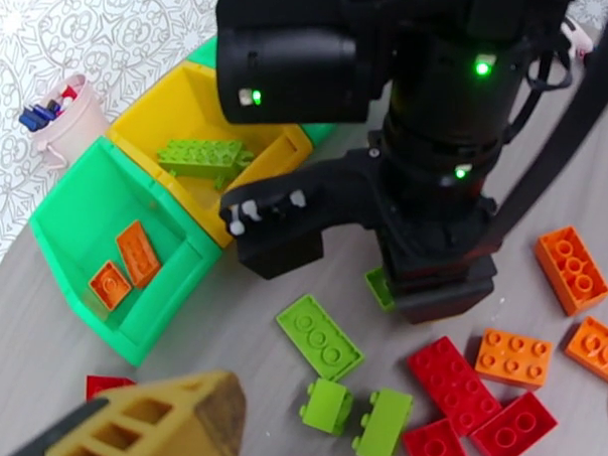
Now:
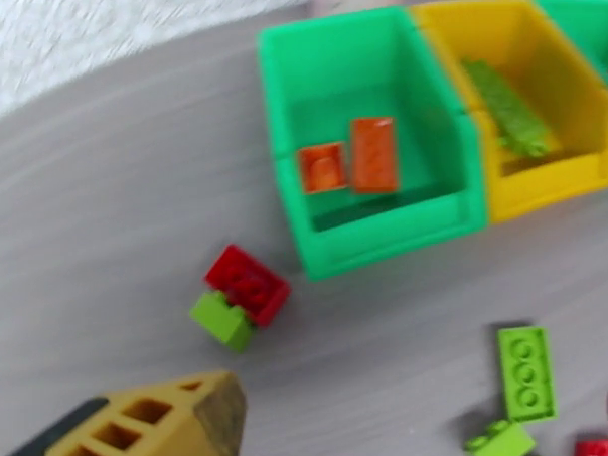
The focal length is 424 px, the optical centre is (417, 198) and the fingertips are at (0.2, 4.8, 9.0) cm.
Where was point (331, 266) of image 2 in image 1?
[137, 347]
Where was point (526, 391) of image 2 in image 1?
[326, 350]
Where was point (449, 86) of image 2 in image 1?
[140, 170]
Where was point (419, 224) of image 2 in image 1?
[171, 279]
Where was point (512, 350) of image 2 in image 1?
[297, 326]
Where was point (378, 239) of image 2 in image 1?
[154, 306]
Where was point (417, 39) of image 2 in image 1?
[116, 152]
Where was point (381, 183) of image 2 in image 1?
[149, 268]
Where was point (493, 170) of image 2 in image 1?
[193, 208]
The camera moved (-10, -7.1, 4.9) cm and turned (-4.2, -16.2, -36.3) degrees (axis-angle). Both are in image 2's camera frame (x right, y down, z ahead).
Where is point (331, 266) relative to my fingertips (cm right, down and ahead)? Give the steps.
In image 1: (137, 347)
Lens distortion: too large to triangulate
Estimated depth ≈ 24.6 cm
Right of the camera = (x − centre x) × depth ÷ focal length = (331 − 417) × 24.6 ÷ 424 = -5.0 cm
Down from the camera = (y − centre y) × depth ÷ focal length = (266 − 198) × 24.6 ÷ 424 = 3.9 cm
From the fingertips = (right, down, depth) − fingertips = (-5.0, 3.9, 24.6) − (0.2, 4.8, 9.0) = (-5.2, -0.9, 15.6) cm
Between the fingers? no
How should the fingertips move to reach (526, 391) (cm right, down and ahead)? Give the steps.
In image 1: (326, 350)
Lens distortion: too large to triangulate
Estimated depth ≈ 23.8 cm
Right of the camera ≈ 6.9 cm
Down from the camera ≈ 12.1 cm
From the fingertips = (right, down, depth) − fingertips = (6.9, 12.1, 23.8) − (0.2, 4.8, 9.0) = (6.7, 7.3, 14.8) cm
Between the fingers? no
